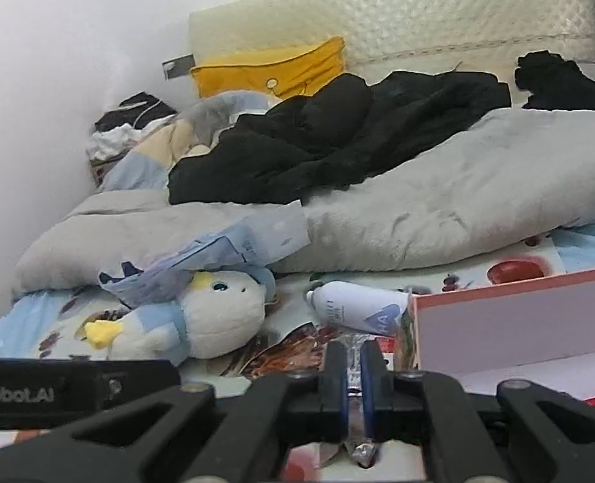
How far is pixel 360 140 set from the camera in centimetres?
94.4

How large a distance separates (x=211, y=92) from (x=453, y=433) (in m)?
2.003

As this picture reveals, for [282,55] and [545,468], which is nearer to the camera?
[545,468]

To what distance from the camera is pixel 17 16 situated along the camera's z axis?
1.460m

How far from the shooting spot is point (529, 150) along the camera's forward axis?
78.4cm

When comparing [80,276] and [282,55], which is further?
[282,55]

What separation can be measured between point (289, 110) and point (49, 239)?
0.629 metres

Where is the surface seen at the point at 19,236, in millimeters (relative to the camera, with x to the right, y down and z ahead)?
(-986, -19, 1485)

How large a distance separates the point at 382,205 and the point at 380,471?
17.77 inches

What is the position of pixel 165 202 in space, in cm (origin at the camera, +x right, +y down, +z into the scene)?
(-31.4, -9.2, 111.0)

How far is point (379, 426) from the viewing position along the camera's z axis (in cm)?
9.3

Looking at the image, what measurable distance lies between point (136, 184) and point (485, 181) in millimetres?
1010

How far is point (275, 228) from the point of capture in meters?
0.646

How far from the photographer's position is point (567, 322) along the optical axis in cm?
45.2

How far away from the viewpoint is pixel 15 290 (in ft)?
3.228

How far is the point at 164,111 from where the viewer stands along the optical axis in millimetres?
2106

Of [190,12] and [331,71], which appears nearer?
[331,71]

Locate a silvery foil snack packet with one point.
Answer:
(358, 445)
